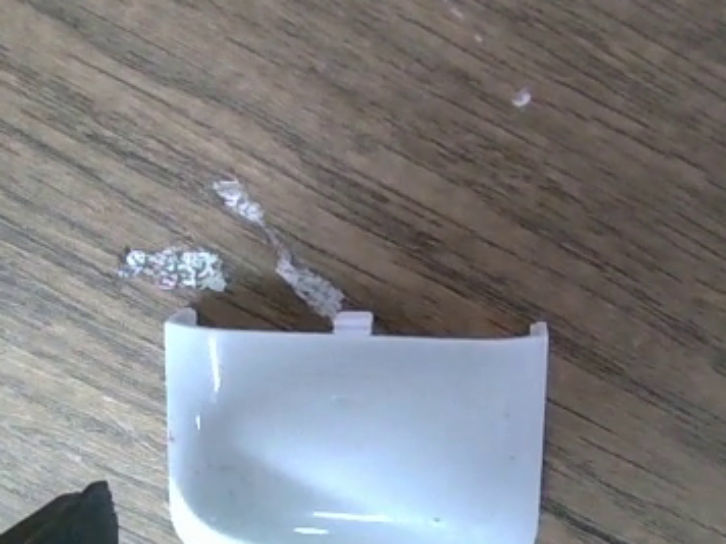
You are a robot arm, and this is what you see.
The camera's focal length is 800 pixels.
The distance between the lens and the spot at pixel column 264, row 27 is 11.3 centimeters.
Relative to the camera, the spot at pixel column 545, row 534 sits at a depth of 12.1 centimeters.
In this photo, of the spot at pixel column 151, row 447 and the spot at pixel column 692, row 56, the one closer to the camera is the spot at pixel column 692, row 56.
